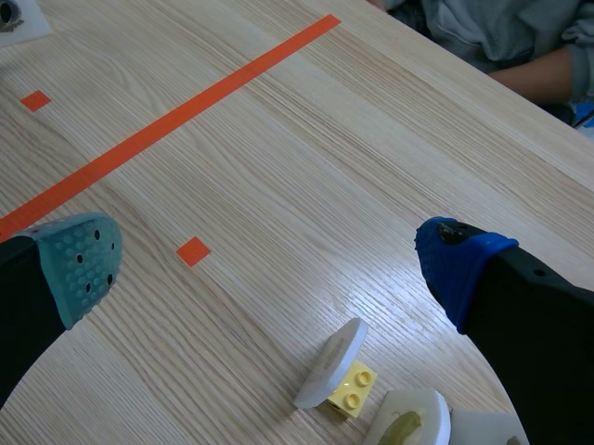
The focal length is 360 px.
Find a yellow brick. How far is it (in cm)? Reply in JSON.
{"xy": [353, 387], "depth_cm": 23.8}
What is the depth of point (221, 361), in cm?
25.4
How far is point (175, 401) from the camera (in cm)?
23.9
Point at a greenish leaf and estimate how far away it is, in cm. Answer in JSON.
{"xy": [407, 426], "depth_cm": 20.0}
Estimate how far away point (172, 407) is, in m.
0.237
